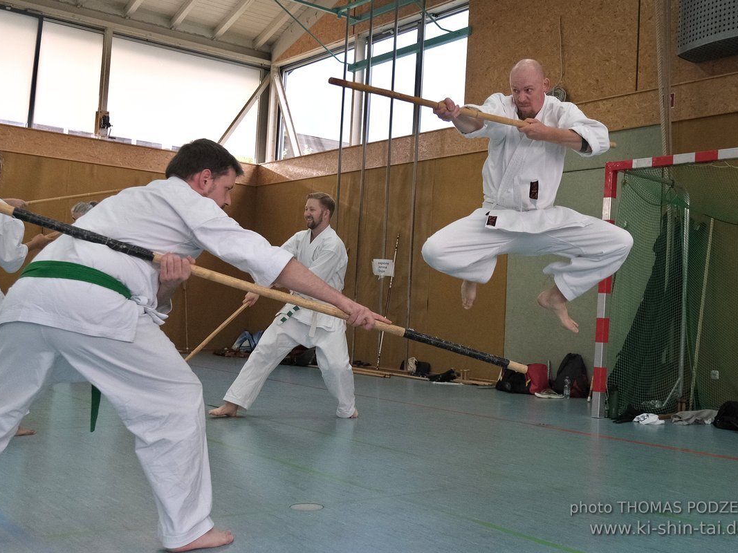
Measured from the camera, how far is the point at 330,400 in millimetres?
7513

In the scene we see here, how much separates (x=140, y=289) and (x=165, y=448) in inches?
22.8

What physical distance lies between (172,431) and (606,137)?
302 centimetres

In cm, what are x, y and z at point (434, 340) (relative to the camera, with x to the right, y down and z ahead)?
(28, 27, 331)

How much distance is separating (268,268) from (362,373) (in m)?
8.13

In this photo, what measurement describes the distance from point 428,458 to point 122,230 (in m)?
2.56

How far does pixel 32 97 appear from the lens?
1244 centimetres

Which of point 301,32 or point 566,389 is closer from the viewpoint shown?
point 566,389

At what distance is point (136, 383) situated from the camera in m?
2.70

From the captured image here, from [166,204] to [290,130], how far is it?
38.5ft

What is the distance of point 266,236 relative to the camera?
14473 millimetres

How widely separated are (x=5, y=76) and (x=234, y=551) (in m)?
11.5

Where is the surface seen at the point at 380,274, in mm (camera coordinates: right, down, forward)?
(171, -35, 11116)

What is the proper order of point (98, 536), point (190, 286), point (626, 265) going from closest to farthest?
point (98, 536) < point (626, 265) < point (190, 286)

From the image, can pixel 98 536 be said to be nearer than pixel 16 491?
Yes

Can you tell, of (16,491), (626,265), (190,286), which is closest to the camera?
(16,491)

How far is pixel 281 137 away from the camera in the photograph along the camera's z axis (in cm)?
1482

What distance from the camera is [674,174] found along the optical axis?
7470 mm

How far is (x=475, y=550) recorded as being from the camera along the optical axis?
2.81 metres

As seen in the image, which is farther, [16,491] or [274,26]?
[274,26]

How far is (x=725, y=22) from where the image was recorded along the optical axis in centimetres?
747

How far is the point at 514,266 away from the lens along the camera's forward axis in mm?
9954

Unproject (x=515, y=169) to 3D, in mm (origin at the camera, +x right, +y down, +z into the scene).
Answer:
(854, -622, 4467)
